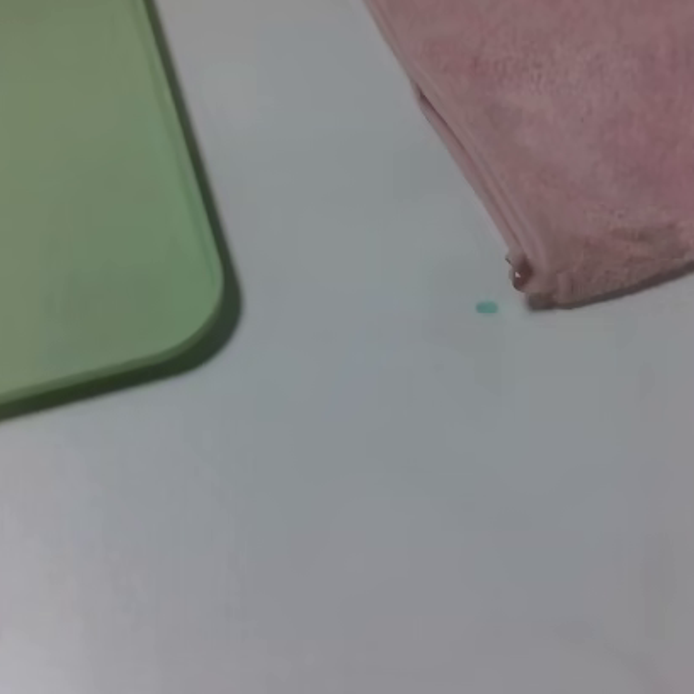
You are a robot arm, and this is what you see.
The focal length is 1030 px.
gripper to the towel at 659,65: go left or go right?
Right.
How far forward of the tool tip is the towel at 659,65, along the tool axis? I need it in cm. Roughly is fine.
38cm.
